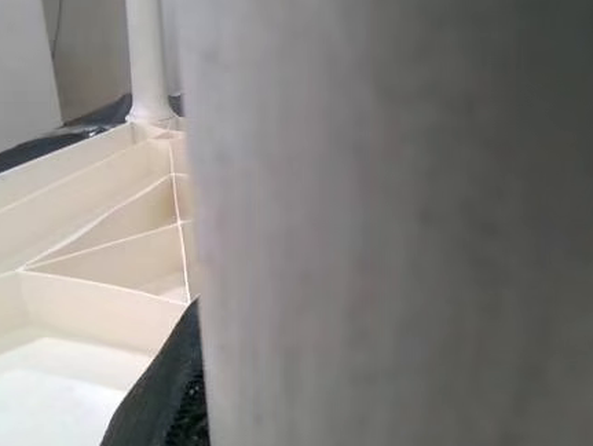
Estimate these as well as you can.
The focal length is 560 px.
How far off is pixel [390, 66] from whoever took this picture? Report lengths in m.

0.047 meters, roughly.

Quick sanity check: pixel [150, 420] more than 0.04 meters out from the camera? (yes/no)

yes

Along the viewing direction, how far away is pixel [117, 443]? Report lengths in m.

It's about 0.064 meters away.

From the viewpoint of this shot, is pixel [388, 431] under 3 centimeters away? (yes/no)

no

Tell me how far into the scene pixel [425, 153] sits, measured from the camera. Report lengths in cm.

Approximately 4.9 centimeters.

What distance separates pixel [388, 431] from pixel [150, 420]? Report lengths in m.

Around 0.028 meters, point to point.

